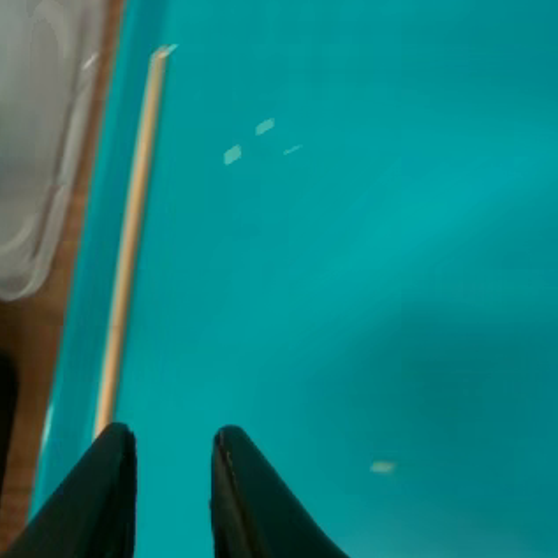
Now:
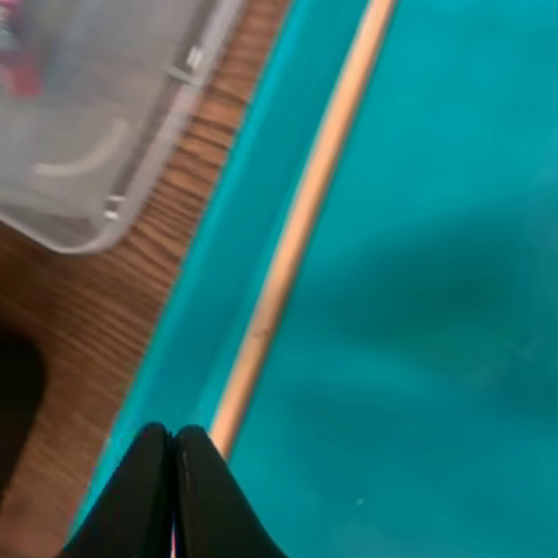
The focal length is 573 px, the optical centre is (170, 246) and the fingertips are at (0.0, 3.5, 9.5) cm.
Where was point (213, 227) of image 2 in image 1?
[82, 272]
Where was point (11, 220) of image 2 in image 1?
out of view
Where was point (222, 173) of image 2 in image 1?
[81, 238]
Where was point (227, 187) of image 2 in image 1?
[85, 246]
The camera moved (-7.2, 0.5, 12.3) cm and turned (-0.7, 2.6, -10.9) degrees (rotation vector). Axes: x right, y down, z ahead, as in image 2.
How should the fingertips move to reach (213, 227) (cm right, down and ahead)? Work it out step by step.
In image 1: (82, 272)
Lens distortion: small
Without the rotation = (82, 272) rotated by (0.7, -2.6, 10.9) degrees = (53, 245)
Disparity in x = 53 − 213 = -160 px
Pixels from centre = 53 − 170 = -117 px
Depth = (focal length × move right − pixels from centre × move ahead) / disparity = (573 × (-7.2) − (-117) × 12.3) / (-160) = (-4125.6 − (-1439.1)) / (-160) = -2686.5 / (-160) = 16.8 cm
Right of the camera = (x − centre x) × depth / focal length = (213 − 170) × 16.8 / 573 = 1.3 cm
Down from the camera = (y − centre y) × depth / focal length = (227 − 246) × 16.8 / 573 = -0.6 cm
From the fingertips = (right, down, depth) − fingertips = (1.3, -0.6, 16.8) − (0.0, 3.5, 9.5) = (1.3, -4.1, 7.3) cm
Between the fingers? no
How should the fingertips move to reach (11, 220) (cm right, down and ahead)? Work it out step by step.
In image 1: out of view, so can't triangulate
Depth ≈ 20.6 cm
Right of the camera = (x − centre x) × depth / focal length = (11 − 170) × 20.6 / 573 = -5.7 cm
Down from the camera = (y − centre y) × depth / focal length = (220 − 246) × 20.6 / 573 = -0.9 cm
From the fingertips = (right, down, depth) − fingertips = (-5.7, -0.9, 20.6) − (0.0, 3.5, 9.5) = (-5.7, -4.4, 11.1) cm
Between the fingers? no
